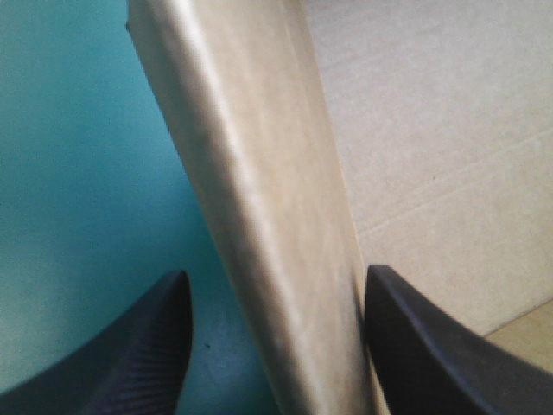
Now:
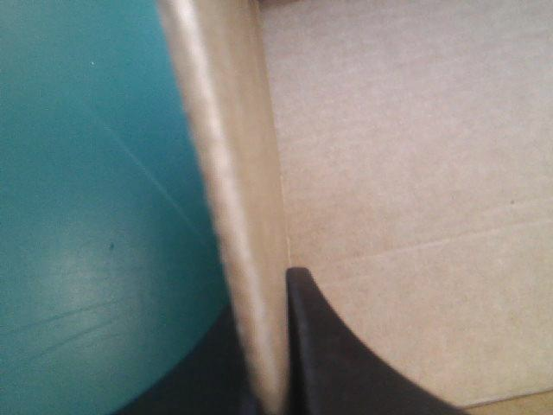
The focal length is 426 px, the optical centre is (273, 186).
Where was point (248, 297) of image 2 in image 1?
moved
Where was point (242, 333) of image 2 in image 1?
on the gripper
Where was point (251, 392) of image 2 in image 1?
on the gripper
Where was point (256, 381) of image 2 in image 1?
on the gripper
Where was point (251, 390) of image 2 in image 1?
on the gripper
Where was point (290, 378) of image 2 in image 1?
on the gripper
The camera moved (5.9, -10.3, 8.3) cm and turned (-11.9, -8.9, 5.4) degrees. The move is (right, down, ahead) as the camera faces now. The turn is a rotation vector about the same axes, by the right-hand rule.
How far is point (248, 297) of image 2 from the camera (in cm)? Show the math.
Match in image 1: it moved, so can't triangulate
Depth by eye ≈ 8.6 cm
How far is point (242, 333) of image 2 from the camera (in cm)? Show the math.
Match in image 1: it moves with the camera, so can't triangulate
Depth by eye ≈ 8.3 cm
